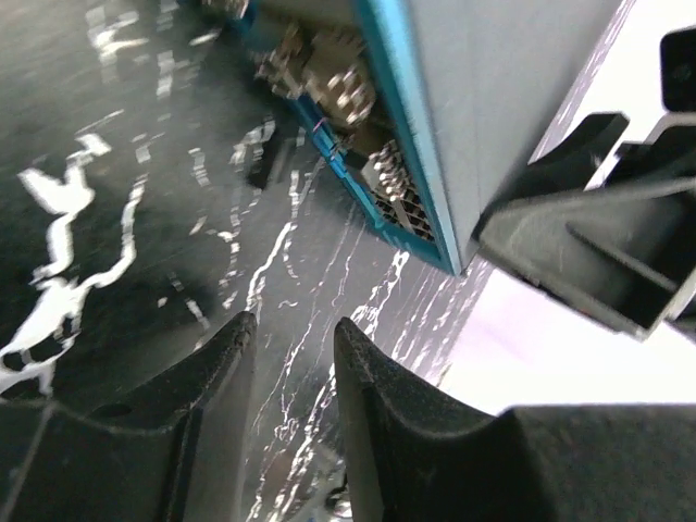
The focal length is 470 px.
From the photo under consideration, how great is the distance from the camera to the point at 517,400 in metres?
0.78

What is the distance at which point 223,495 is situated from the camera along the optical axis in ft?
0.28

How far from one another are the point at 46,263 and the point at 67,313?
14 millimetres

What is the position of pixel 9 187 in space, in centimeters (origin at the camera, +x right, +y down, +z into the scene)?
(-5.5, -1.2, 7.1)

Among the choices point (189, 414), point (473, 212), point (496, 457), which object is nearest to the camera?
point (496, 457)

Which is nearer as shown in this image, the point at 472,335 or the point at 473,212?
the point at 473,212

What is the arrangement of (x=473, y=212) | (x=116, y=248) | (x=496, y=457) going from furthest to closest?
1. (x=473, y=212)
2. (x=116, y=248)
3. (x=496, y=457)

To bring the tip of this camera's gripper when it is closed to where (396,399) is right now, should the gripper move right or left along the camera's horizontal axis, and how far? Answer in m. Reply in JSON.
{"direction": "right", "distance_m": 0.026}

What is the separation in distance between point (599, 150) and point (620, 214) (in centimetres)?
4.3

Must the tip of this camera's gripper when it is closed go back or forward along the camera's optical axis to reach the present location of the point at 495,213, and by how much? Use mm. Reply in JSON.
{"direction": "forward", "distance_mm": 41}

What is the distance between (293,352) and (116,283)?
11.9 cm

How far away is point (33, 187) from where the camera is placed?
0.07 meters

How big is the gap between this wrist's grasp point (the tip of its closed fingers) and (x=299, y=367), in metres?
0.09

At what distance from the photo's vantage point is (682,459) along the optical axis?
0.03m

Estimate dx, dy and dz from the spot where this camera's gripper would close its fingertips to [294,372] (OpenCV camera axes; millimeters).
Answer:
(-8, 34, 75)

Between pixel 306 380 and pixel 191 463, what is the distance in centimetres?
18.9

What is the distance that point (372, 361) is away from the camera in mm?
101

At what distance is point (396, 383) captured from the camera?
0.293 feet

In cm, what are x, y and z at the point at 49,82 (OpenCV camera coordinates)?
(-4.7, -2.8, 6.9)

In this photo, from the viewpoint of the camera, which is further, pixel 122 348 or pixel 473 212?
pixel 473 212

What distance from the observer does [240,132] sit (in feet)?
0.37

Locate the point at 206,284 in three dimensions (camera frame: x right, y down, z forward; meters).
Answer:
(-0.041, 0.007, 0.131)

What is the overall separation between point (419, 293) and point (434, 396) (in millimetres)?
293

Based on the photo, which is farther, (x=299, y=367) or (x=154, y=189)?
(x=299, y=367)

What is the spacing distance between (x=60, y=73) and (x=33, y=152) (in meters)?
0.01

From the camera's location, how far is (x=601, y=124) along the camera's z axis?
0.24 metres

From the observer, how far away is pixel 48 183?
0.252 feet
